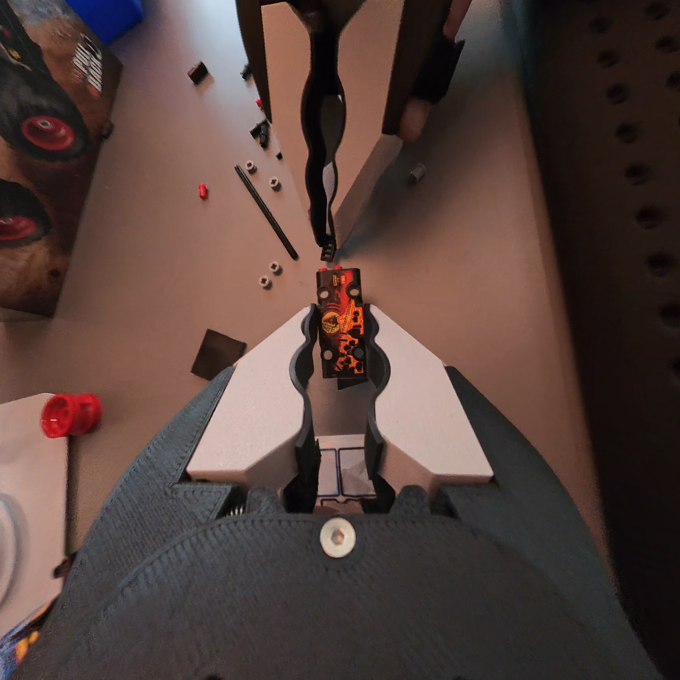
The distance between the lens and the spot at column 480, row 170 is 16.8 centimeters.
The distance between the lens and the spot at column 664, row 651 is 10.2 centimeters.
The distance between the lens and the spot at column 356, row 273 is 14.9 centimeters.
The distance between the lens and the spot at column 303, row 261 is 19.0 centimeters.
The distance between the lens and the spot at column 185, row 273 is 21.6 centimeters.
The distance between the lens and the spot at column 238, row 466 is 6.4 centimeters.
